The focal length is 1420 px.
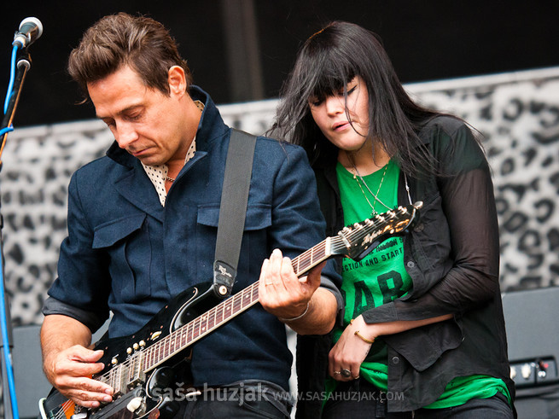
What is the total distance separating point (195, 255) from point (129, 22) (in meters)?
0.89

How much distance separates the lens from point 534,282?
8.83m

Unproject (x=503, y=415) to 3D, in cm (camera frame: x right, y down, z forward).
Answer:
(72, 66, 456)

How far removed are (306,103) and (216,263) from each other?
91 centimetres

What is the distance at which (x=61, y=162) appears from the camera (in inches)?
367

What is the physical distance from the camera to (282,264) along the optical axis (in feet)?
13.4

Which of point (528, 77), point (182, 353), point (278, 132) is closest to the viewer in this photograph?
point (182, 353)

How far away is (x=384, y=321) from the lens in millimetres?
4745

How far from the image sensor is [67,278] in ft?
17.6

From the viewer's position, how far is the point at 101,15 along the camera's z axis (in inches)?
356

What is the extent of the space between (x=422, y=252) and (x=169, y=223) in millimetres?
875

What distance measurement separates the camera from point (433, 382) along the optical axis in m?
4.67

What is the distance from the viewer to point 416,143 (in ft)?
16.5

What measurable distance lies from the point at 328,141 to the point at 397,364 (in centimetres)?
111

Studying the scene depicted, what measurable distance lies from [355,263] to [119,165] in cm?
101

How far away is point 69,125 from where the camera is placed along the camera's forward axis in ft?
30.4

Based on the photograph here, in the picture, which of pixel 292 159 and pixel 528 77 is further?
pixel 528 77

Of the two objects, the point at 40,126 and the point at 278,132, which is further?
the point at 40,126

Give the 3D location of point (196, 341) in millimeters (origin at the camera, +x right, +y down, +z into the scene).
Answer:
(-252, 403, 4322)

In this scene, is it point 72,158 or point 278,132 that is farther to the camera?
point 72,158

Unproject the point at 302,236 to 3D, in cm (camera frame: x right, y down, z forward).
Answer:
(8, 9, 467)

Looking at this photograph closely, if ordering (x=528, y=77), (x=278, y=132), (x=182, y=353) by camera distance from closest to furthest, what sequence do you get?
(x=182, y=353)
(x=278, y=132)
(x=528, y=77)

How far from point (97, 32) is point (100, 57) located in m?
0.21
